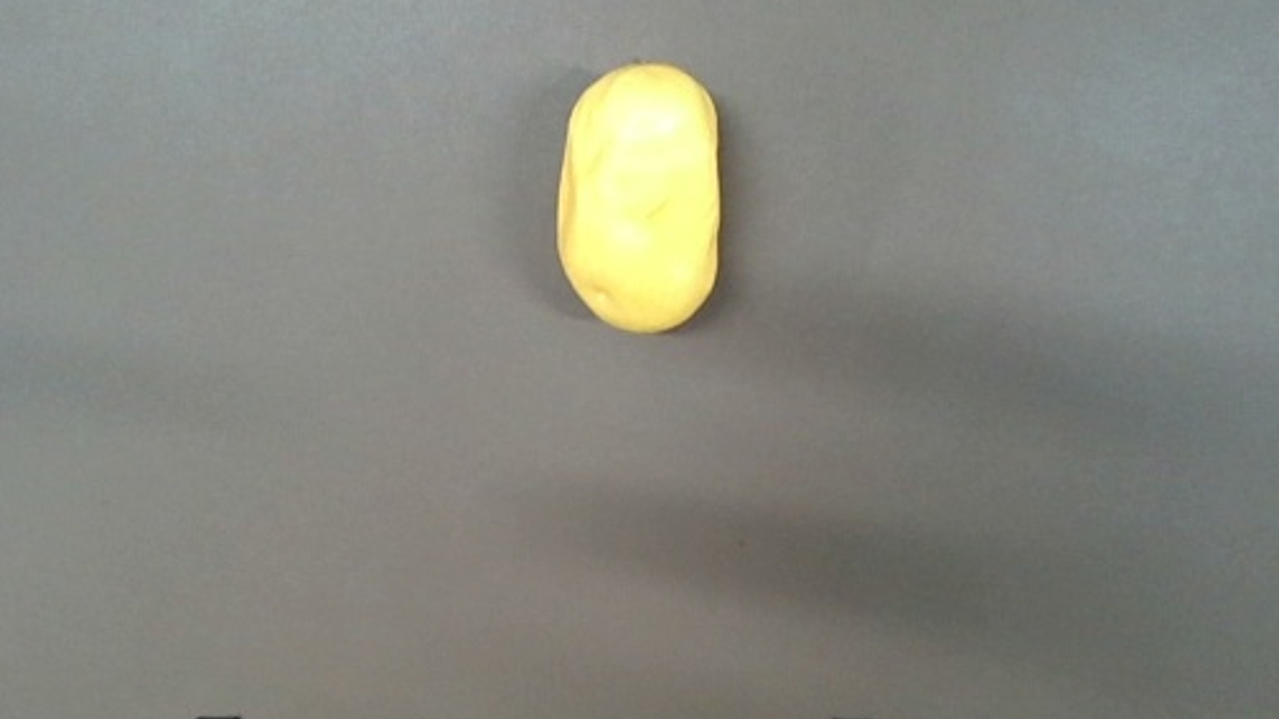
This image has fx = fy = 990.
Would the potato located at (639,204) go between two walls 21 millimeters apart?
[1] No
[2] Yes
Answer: 1
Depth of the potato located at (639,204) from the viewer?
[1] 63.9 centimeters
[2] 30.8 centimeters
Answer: 2
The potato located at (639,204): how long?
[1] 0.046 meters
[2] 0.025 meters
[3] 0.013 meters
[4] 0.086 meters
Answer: 4
